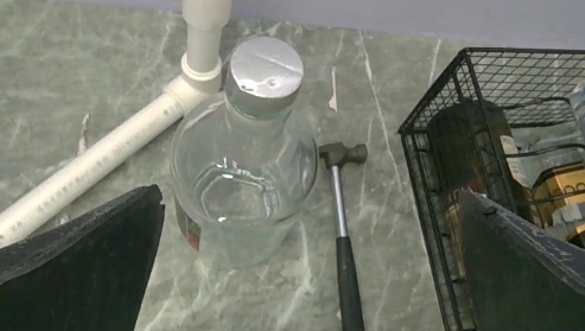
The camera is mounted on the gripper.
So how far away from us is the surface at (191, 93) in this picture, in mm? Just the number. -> 443
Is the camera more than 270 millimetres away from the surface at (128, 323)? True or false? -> false
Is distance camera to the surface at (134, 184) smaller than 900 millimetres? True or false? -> true
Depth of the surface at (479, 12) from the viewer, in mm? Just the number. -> 521
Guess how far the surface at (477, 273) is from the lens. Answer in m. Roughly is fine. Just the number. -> 0.13
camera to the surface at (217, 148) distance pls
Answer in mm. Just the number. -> 294
